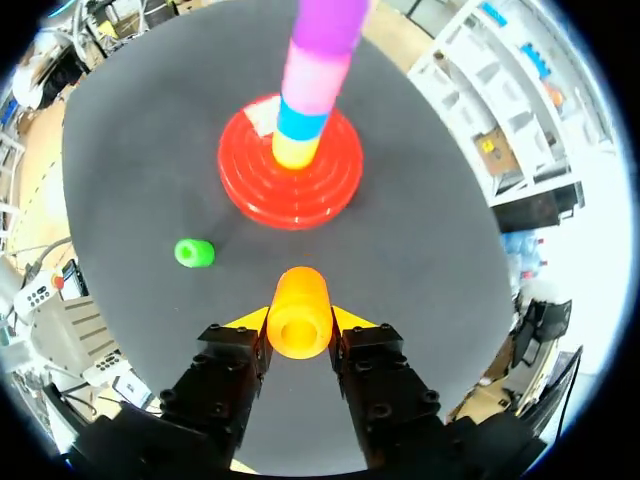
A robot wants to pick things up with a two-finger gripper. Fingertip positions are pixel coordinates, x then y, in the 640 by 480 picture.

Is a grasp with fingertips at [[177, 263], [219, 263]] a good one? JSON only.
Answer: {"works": true}

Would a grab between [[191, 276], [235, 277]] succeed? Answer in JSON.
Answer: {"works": false, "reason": "slips"}

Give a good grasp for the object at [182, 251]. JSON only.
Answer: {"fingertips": [[197, 230], [198, 276]]}

